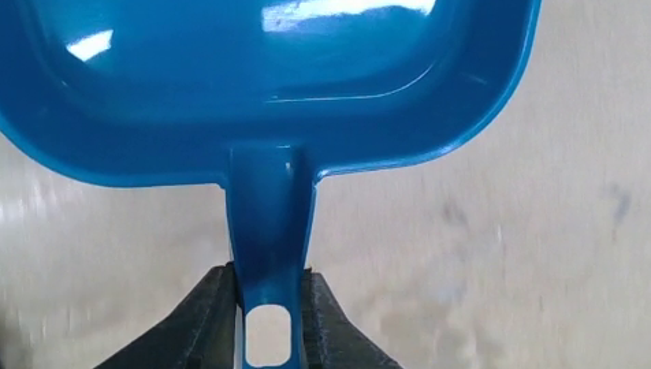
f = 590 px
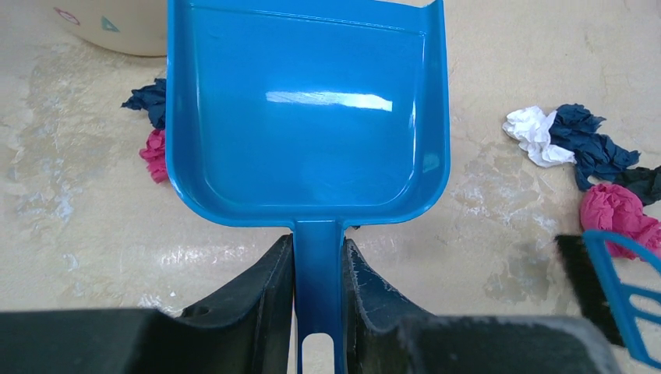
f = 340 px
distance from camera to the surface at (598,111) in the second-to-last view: 21.2cm
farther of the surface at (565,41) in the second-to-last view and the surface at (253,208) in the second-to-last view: the surface at (565,41) in the second-to-last view
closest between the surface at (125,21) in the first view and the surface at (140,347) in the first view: the surface at (140,347) in the first view
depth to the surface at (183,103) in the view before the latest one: 12.2cm
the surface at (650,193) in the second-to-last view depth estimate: 23.5cm
